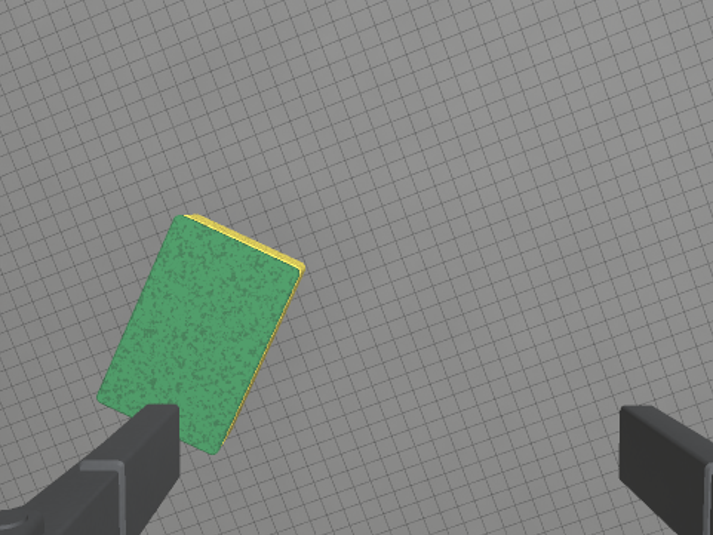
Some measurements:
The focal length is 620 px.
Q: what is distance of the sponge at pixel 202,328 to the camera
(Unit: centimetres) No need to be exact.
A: 30 centimetres
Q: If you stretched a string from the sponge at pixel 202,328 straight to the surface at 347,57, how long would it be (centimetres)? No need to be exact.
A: 16 centimetres
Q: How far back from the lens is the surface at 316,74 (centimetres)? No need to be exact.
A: 32 centimetres
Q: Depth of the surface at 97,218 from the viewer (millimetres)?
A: 331 millimetres
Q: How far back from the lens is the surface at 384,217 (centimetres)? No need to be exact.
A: 33 centimetres
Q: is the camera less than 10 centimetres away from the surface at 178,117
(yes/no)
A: No
